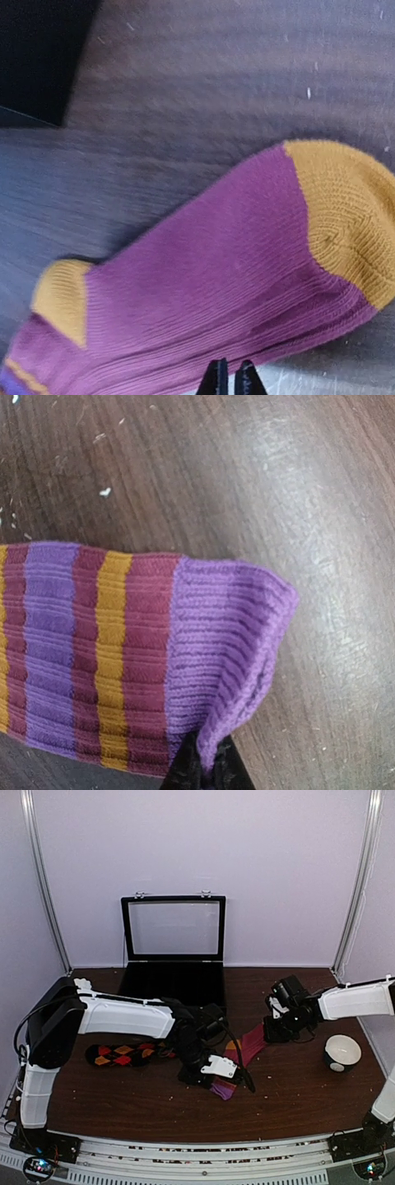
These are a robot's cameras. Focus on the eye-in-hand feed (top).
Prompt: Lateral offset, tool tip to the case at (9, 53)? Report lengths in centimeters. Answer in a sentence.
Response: The left/right displacement of the case at (9, 53) relative to the tool tip is 10 centimeters to the left.

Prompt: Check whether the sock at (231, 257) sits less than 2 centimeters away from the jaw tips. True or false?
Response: false

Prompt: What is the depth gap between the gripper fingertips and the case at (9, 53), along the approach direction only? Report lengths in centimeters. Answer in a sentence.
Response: The case at (9, 53) lies ahead of the gripper tips, along the gripper axis, by 5 centimeters.

